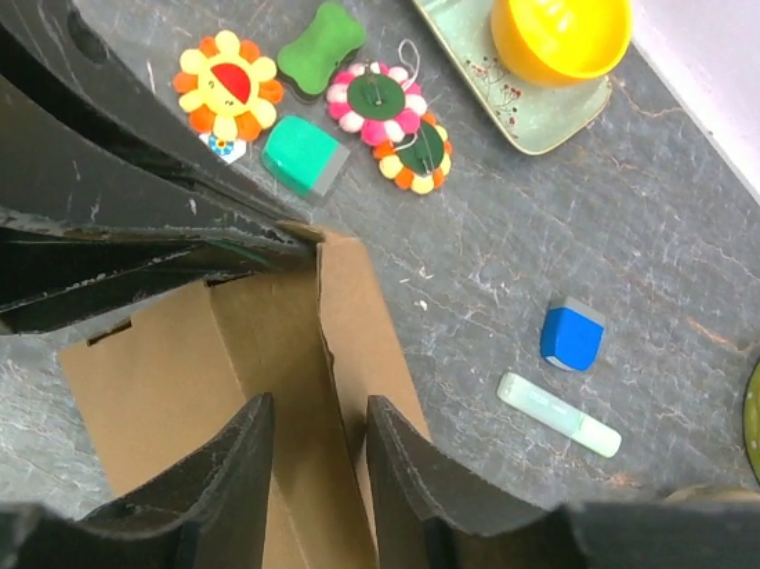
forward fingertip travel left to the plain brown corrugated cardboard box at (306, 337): 2.1cm
